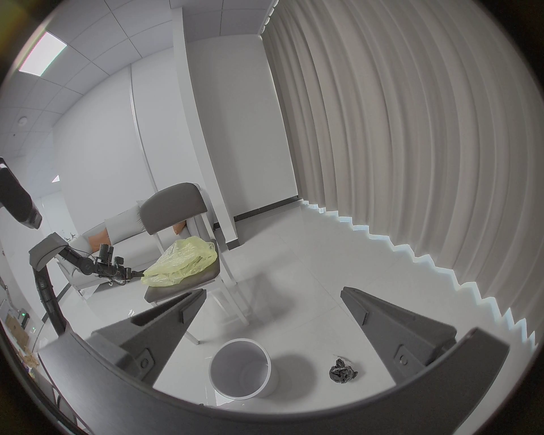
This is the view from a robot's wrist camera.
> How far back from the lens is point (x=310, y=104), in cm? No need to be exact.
126 cm
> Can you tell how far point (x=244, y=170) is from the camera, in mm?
2032 mm
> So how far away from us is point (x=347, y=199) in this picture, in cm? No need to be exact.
139 cm
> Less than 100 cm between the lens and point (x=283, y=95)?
nope
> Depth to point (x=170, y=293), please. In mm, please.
490 mm
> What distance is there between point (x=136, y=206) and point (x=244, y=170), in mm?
1574 mm
